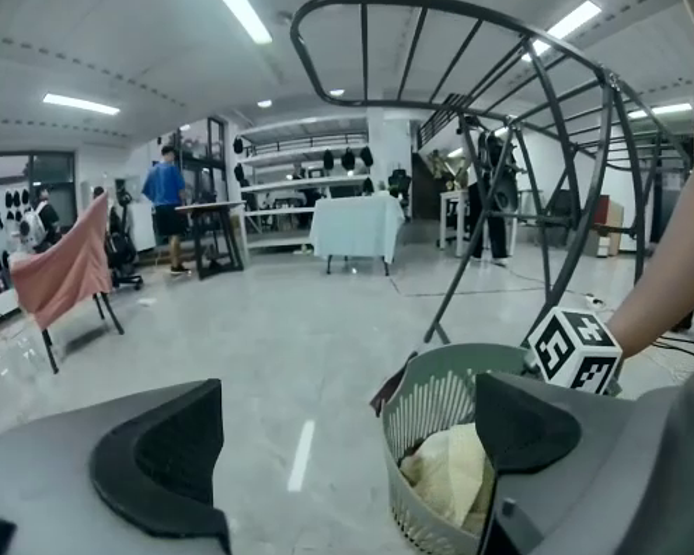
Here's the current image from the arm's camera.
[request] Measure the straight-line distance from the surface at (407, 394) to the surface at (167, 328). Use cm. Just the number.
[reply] 138.9
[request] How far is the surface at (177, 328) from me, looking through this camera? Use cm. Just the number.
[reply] 105.2
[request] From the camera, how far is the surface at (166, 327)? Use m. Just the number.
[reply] 1.062
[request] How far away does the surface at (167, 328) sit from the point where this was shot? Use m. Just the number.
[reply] 1.045
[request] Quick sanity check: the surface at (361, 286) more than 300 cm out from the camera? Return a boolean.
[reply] False
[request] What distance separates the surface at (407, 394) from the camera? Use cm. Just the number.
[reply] 34.3
